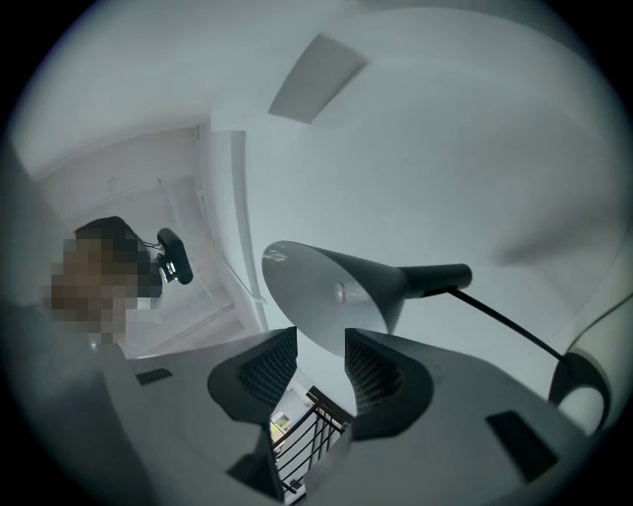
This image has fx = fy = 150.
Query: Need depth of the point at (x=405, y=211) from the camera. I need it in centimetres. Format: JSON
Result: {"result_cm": 28.7}
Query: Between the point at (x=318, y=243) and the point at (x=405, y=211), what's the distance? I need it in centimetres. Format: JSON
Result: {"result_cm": 28.6}
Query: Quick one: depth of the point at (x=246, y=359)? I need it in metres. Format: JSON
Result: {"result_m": 0.060}
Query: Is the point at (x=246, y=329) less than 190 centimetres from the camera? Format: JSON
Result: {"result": false}
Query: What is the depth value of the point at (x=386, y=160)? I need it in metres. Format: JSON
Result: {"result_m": 0.268}
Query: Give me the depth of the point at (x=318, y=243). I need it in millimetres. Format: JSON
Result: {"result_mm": 498}
